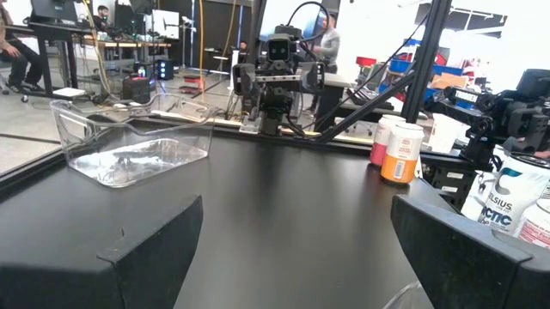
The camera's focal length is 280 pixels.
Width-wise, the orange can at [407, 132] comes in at 7 cm.
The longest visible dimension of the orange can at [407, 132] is 14 cm.
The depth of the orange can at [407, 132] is 60 cm.
